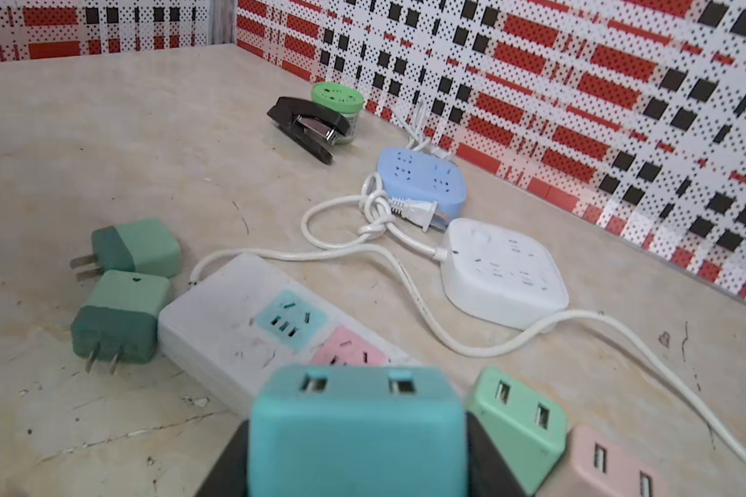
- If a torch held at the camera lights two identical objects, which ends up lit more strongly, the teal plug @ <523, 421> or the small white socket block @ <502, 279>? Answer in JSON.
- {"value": "the teal plug"}
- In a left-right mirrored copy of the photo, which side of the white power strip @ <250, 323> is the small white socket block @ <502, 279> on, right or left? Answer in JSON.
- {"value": "left"}
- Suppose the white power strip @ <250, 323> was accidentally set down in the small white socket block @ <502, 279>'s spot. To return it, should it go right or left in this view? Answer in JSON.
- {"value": "left"}
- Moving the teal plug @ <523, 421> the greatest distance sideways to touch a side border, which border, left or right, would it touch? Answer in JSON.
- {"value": "left"}
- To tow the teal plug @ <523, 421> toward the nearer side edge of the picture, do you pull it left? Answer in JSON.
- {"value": "no"}
